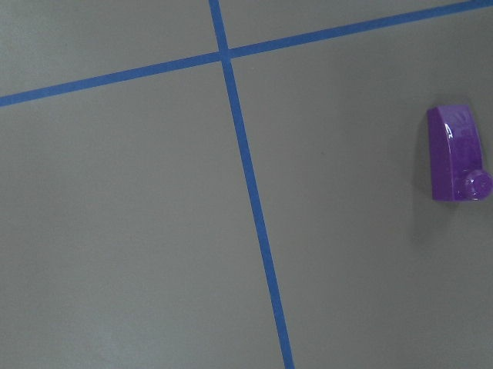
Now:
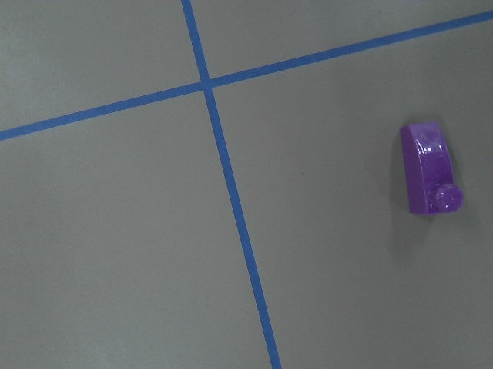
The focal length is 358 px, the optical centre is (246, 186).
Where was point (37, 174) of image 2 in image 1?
[42, 143]
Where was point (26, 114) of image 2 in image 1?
[31, 79]
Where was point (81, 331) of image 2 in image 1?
[85, 309]
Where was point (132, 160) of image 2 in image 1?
[143, 132]
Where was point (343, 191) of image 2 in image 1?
[364, 174]
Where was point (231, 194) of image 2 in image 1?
[246, 173]
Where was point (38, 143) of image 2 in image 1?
[43, 110]
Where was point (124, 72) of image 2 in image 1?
[137, 38]
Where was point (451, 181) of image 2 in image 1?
[480, 167]
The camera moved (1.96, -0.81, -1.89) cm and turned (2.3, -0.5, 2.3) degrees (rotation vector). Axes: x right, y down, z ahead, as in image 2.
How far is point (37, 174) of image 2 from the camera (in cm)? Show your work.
In image 1: (42, 143)
Lens distortion: small
With the camera's turn undone = (42, 143) rotated by (-2.3, 0.5, -2.3) degrees = (46, 166)
Shift in x = 46 - 37 = 9 px, too small to triangulate
Depth by eye ≈ 39.3 cm
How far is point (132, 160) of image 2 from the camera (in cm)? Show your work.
In image 1: (143, 132)
Lens distortion: small
With the camera's turn undone = (143, 132) rotated by (-2.3, 0.5, -2.3) degrees = (145, 151)
Shift in x = 145 - 132 = 13 px
Pixels from centre = 145 - 246 = -101 px
Depth = (focal length * move right - pixels from centre * move ahead) / shift = (358 * 1.96 - (-101) * (-1.89)) / 13 = (701.68 - 190.89) / 13 = 510.79 / 13 = 39.3 cm
